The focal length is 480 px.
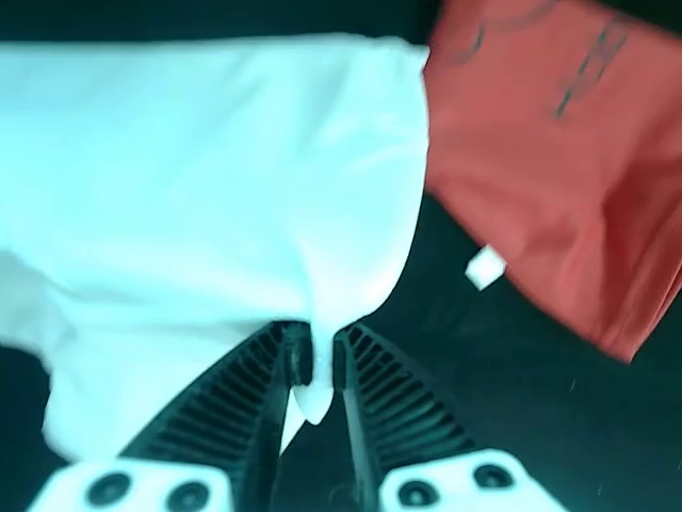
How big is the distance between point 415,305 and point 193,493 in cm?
19.7

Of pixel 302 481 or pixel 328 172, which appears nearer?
pixel 328 172

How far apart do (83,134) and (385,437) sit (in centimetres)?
17.0

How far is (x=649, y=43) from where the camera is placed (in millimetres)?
243

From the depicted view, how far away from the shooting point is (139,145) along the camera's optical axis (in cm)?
18.7

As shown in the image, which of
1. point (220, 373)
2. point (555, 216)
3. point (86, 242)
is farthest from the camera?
point (555, 216)

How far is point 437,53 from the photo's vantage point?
235mm

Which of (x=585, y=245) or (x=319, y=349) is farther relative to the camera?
(x=585, y=245)

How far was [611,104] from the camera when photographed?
0.241 metres

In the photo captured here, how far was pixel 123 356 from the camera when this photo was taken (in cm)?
18.9

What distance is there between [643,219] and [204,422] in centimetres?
23.4

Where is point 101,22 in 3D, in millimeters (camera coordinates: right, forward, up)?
(-123, 235, 114)

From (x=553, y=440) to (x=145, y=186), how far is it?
0.251 metres

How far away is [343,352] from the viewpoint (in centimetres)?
12.0

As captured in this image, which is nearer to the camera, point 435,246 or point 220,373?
point 220,373

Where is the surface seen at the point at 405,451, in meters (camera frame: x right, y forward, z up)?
(0.009, 0.085, -0.034)

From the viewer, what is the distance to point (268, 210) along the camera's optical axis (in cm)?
17.8

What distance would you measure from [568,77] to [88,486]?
253 millimetres

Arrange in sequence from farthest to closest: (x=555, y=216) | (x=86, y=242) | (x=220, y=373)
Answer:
(x=555, y=216), (x=86, y=242), (x=220, y=373)

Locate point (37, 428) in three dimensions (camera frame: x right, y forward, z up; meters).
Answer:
(-0.163, 0.249, -0.089)

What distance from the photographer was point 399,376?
4.17 inches

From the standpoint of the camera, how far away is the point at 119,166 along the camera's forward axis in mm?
184

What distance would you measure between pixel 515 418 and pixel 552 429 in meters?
0.023
